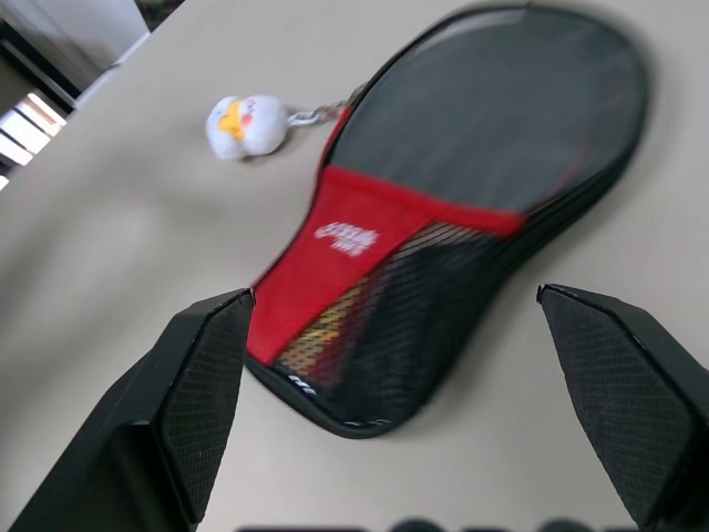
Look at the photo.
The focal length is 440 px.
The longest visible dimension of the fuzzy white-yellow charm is 62 millimetres.
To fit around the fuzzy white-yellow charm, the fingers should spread 41 millimetres.
